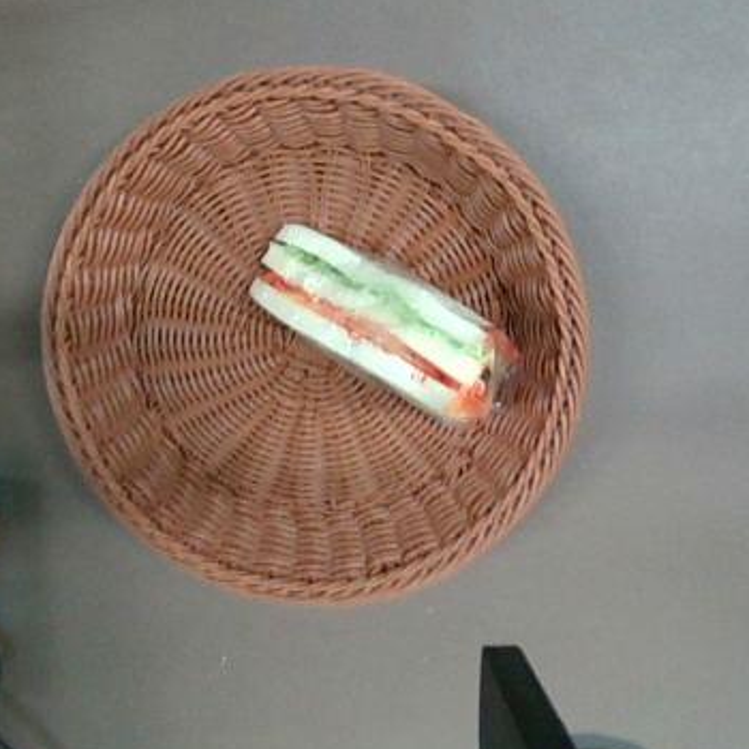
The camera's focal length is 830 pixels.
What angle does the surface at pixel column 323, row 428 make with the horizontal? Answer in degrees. 3°
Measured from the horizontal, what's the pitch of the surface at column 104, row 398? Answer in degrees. 55°
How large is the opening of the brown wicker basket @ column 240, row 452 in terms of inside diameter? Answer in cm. 27.4 cm
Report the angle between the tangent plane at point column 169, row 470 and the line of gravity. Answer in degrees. 35°
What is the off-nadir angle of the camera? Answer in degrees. 13°
